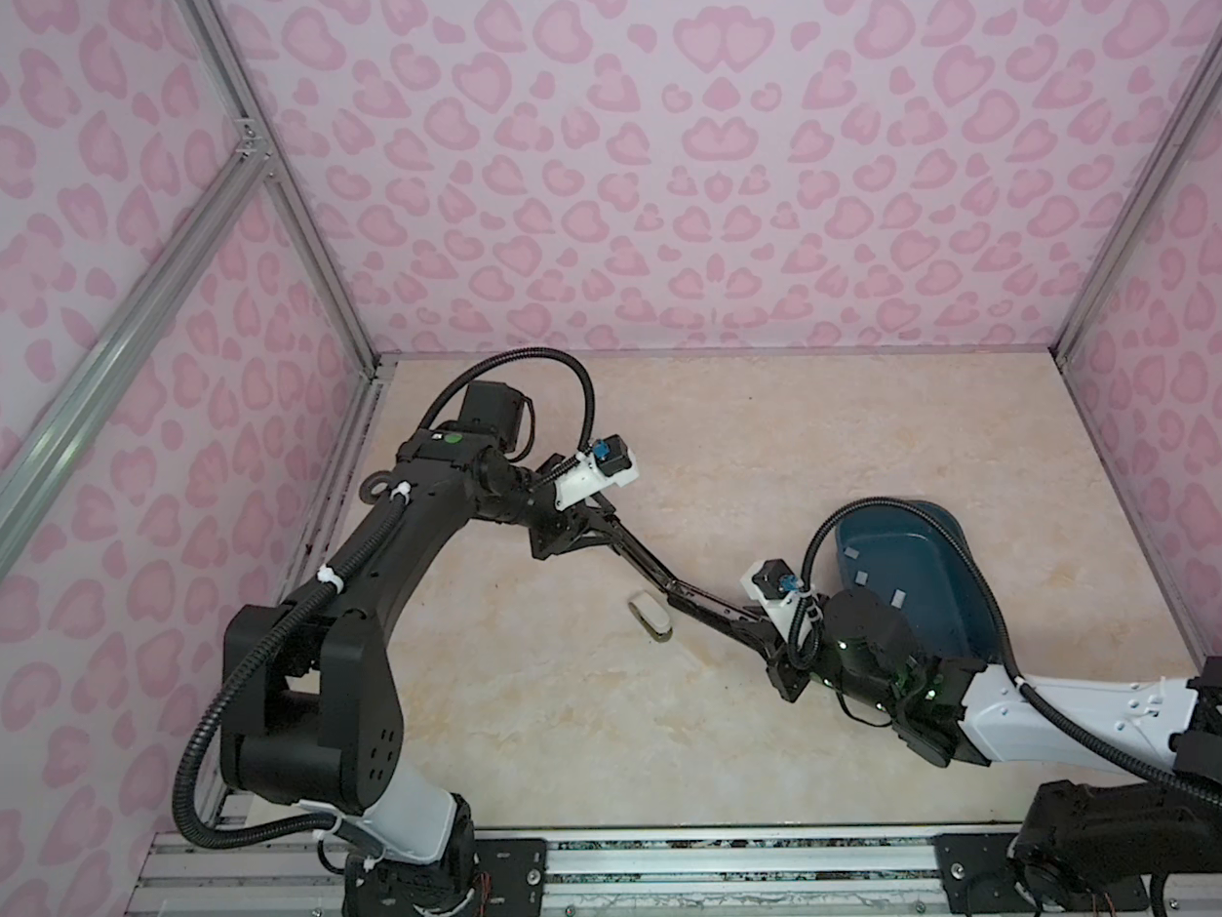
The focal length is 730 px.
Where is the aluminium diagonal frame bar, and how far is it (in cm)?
(199, 229), 81.7 cm
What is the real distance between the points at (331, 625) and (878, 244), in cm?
92.3
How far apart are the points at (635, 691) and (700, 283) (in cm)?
62.1
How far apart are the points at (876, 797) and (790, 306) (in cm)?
72.2
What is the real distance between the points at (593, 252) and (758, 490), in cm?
43.8
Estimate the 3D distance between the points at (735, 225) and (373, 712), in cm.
83.0
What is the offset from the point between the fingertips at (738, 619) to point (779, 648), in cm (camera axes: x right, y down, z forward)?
3.4, 0.4, -8.8
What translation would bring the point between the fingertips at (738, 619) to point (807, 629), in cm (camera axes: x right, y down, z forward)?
6.4, -1.2, -8.1
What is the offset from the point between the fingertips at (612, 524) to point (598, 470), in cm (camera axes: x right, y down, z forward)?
-0.5, -7.0, -10.9
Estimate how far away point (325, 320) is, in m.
1.158
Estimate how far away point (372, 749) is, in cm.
46.1
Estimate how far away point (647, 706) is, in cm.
86.4
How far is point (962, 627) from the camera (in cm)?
91.3
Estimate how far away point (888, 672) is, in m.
0.649
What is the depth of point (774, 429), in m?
1.140
